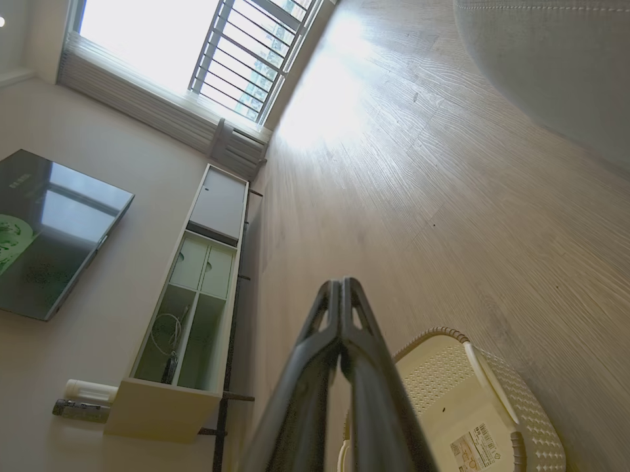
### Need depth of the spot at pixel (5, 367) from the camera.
1.359 meters

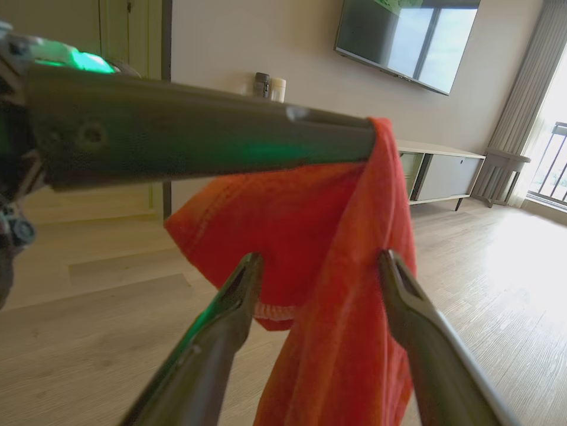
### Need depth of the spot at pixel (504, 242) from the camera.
1.906 meters

